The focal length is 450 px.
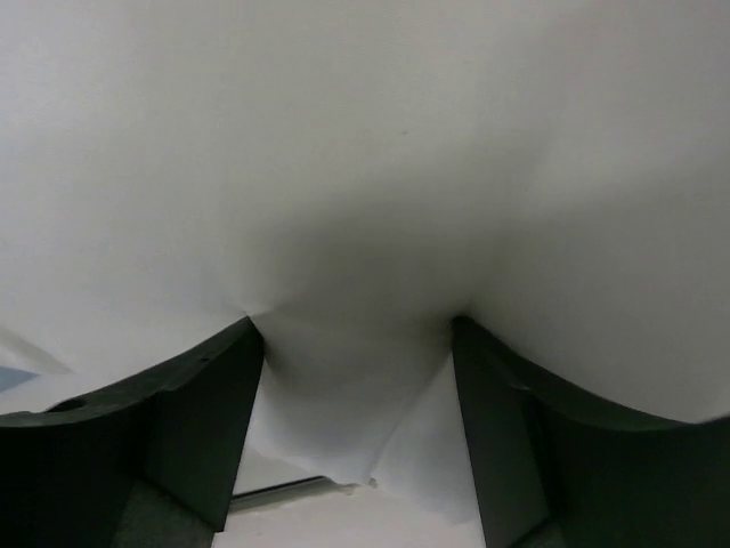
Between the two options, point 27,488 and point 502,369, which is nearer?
point 27,488

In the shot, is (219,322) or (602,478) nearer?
(602,478)

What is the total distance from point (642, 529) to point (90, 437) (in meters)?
0.070

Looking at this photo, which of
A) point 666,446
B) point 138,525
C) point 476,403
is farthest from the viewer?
point 476,403

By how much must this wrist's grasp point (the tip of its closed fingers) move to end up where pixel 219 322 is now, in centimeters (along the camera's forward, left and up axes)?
(0.5, 4.7, 0.2)

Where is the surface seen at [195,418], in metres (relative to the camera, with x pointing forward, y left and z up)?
(0.094, 0.038, -0.031)

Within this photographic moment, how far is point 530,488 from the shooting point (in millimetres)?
76

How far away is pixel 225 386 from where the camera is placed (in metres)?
0.111

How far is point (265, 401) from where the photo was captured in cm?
16.3

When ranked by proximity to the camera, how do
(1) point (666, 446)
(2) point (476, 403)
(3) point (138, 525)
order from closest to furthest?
(1) point (666, 446)
(3) point (138, 525)
(2) point (476, 403)

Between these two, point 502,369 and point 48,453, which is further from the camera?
point 502,369

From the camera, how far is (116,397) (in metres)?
0.082

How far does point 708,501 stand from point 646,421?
0.031 meters

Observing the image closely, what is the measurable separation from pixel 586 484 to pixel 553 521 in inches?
0.62

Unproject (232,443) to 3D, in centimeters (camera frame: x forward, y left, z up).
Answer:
(11.7, 3.7, -4.5)

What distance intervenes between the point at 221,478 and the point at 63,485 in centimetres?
5.8

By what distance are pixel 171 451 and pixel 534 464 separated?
6.5cm

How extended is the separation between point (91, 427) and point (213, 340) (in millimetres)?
57

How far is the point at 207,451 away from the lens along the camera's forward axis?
0.100 metres

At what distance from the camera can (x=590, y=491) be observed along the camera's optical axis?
0.189 ft

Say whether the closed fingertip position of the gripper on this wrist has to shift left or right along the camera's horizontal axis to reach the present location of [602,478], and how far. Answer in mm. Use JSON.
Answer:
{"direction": "right", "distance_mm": 34}

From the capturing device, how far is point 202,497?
0.098 m

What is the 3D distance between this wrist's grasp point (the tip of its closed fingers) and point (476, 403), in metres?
0.048

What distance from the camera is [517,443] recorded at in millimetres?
83

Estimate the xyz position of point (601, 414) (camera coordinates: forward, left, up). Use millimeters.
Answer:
(73, -37, -23)

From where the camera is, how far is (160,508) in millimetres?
80
